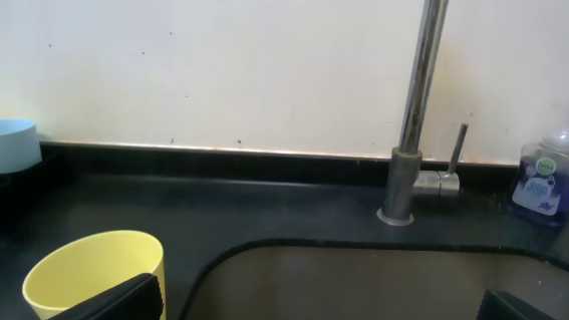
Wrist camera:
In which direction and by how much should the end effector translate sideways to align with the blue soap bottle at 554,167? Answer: I'd say 29.6 centimeters to the right.
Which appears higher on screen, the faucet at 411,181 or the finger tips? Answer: In the picture, the faucet at 411,181 appears higher than the finger tips.
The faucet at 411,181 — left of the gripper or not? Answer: No
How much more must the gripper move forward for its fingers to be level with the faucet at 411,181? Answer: Estimated 29.1 centimeters.
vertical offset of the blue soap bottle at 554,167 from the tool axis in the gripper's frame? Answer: Move the gripper 10.4 centimeters down.
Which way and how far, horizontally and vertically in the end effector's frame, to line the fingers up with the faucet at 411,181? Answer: Move 10.8 centimeters to the right and 11.3 centimeters down.
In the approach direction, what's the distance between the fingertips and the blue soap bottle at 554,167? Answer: About 31.6 centimeters.
